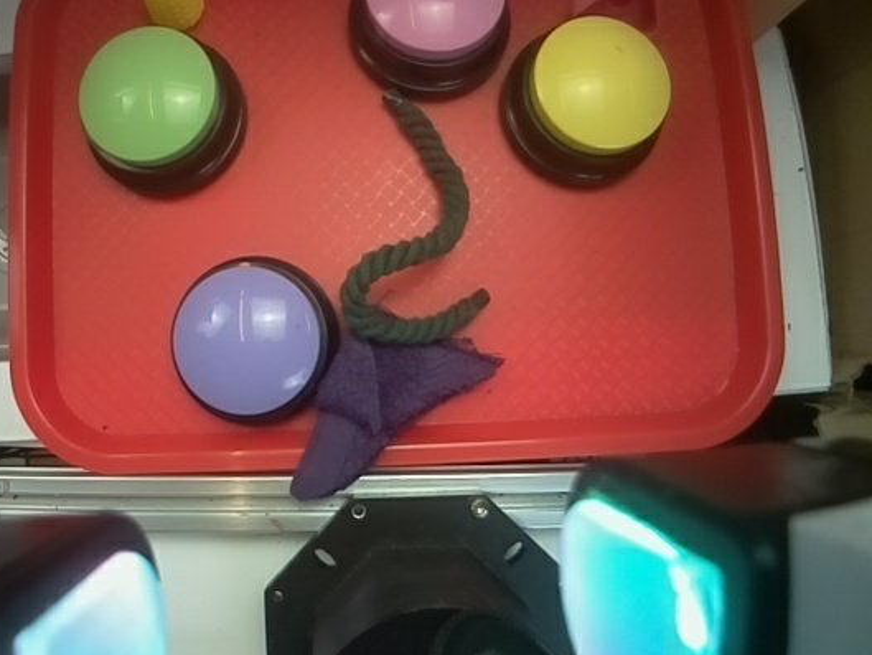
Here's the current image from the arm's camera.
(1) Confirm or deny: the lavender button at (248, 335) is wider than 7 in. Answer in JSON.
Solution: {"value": false}
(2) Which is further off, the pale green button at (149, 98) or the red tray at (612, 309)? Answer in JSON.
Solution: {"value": "red tray"}
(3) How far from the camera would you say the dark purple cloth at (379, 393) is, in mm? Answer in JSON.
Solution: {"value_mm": 264}
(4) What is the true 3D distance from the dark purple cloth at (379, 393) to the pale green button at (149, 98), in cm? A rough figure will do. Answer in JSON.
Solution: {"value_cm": 18}
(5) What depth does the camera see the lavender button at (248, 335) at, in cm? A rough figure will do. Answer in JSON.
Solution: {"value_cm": 25}
